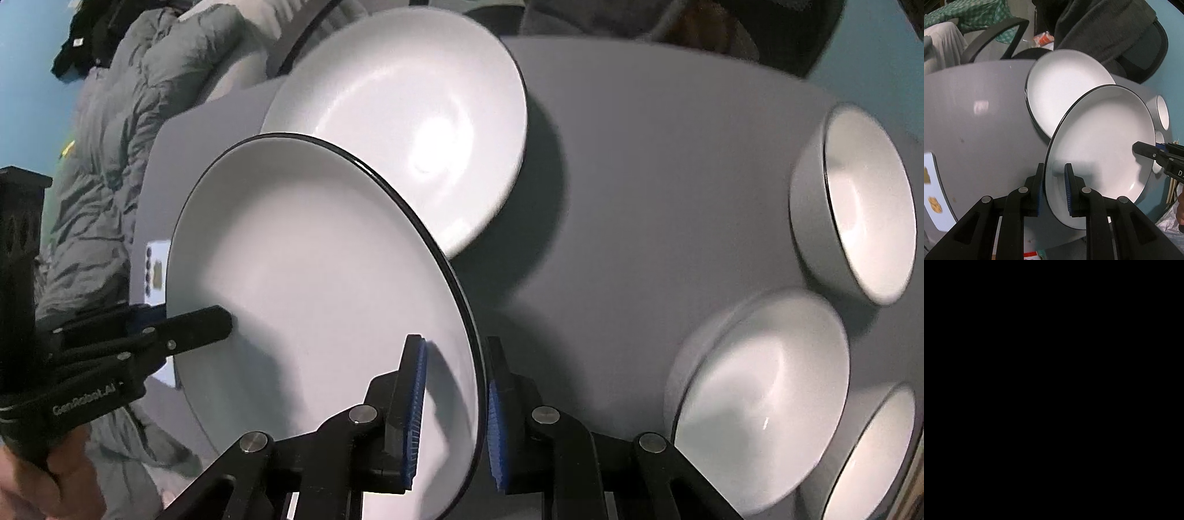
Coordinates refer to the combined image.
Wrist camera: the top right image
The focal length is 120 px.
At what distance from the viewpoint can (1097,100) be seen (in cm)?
12.0

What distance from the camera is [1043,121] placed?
16.1 centimetres

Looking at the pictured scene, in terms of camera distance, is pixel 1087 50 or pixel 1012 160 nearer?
pixel 1012 160

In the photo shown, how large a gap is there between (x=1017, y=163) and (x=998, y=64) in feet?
0.545

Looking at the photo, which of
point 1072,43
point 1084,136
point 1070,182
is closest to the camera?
point 1070,182

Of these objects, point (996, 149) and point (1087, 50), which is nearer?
point (996, 149)

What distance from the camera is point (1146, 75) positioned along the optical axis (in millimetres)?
302

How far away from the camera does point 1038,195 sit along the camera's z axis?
72 mm

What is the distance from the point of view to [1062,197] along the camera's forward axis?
0.360 feet

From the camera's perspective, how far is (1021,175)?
16.9cm

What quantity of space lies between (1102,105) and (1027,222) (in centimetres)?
21.0

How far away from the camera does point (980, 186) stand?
14.6 cm

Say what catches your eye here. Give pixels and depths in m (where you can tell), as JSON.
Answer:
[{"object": "grey table", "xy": [975, 120], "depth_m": 0.155}, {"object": "white phone", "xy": [929, 188]}, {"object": "dark garment", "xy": [1105, 30]}]

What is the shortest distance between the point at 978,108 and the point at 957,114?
3.7 centimetres

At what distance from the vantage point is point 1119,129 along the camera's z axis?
0.138 meters

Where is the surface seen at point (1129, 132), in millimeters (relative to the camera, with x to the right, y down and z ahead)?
(101, 3, 141)

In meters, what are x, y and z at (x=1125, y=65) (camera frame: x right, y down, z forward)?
(0.271, -0.248, 0.366)

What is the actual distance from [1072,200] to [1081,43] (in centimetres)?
46.0
